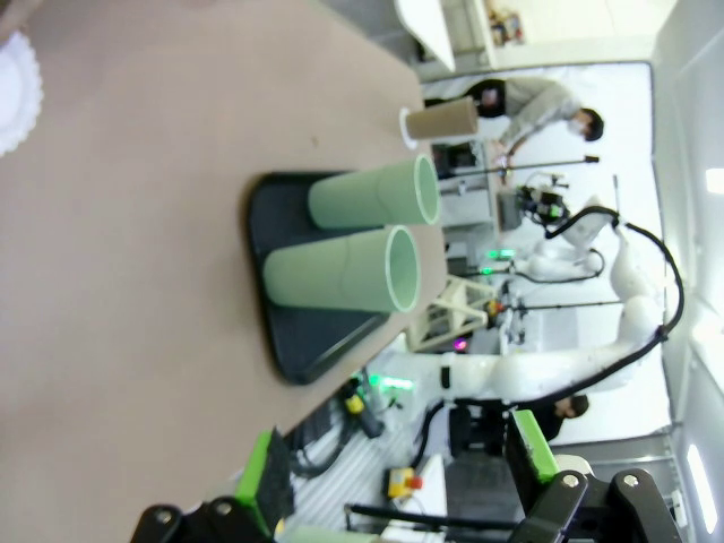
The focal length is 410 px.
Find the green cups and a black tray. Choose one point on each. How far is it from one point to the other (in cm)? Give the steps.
Green cups: pixel (345, 273), depth ≈ 40.1 cm
Black tray: pixel (295, 339), depth ≈ 50.5 cm
Difference across the image ≈ 10.6 cm
Depth difference = 50.5 - 40.1 = 10.4 cm
Total distance = √(difference across the image² + depth difference²) = √(10.6² + 10.4²) = 14.8 cm
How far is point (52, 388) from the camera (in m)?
0.23
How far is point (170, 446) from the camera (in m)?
0.33
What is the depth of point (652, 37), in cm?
237.8
